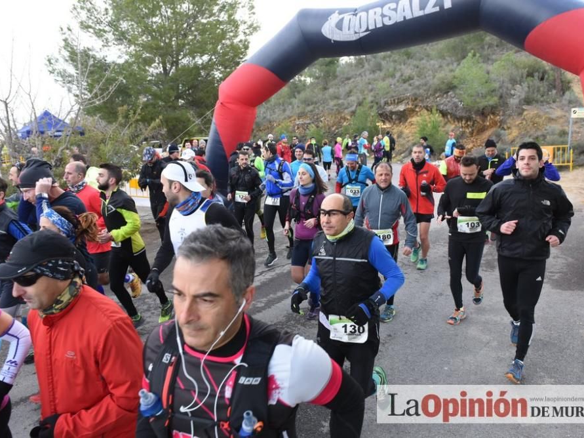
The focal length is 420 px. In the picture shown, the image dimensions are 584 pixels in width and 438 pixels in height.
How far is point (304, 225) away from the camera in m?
5.21

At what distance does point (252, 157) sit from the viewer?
41.6 ft

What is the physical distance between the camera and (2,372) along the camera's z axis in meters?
2.02

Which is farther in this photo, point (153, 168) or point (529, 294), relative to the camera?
point (153, 168)

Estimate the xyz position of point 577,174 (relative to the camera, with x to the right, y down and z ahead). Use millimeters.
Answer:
(9841, -1527, 14258)

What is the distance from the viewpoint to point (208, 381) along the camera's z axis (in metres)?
1.34

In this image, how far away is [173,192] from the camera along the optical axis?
3.71 m

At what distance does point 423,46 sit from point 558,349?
134 ft

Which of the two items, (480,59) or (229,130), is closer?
(229,130)

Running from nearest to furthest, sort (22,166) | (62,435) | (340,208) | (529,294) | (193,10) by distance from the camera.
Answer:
(62,435) → (340,208) → (529,294) → (22,166) → (193,10)

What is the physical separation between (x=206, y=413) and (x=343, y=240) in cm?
184

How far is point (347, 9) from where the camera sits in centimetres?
806

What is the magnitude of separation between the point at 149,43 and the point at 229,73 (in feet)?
12.6

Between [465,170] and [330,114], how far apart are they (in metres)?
31.8

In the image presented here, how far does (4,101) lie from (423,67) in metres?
31.5

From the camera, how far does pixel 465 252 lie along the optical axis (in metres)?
4.79

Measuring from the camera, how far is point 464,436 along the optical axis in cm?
304

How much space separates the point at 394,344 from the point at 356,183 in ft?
10.3

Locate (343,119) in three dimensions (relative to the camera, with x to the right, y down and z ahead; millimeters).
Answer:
(4214, -8226, 34258)

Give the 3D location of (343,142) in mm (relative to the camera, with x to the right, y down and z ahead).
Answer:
(3399, -5068, 27628)

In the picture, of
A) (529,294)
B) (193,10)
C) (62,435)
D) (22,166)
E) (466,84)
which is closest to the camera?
(62,435)

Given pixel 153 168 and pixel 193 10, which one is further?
pixel 193 10

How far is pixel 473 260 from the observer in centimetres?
478
